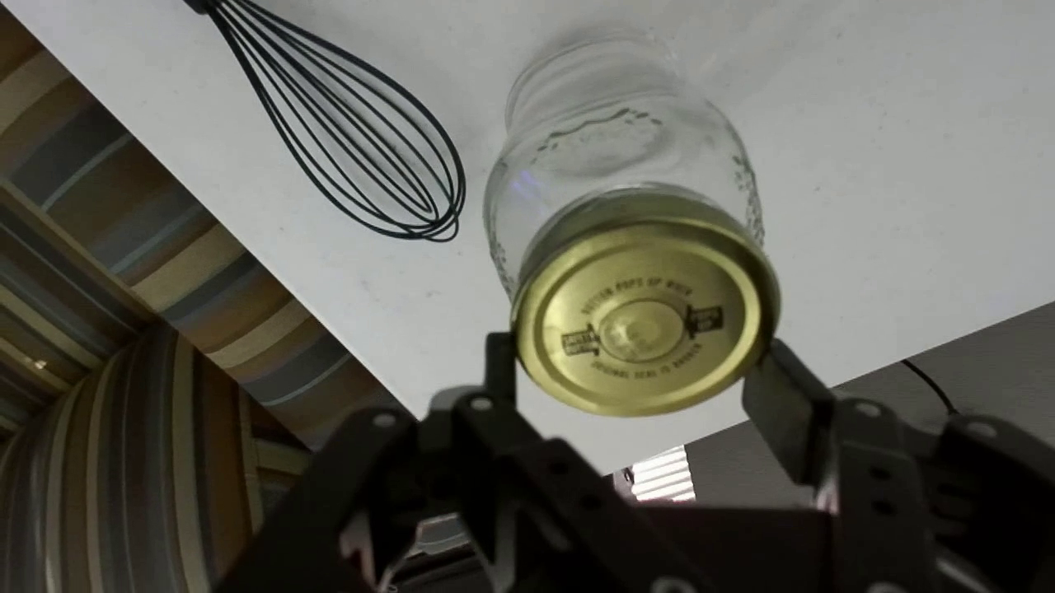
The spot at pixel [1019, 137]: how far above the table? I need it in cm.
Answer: 0.0
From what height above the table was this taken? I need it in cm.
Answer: 29.9
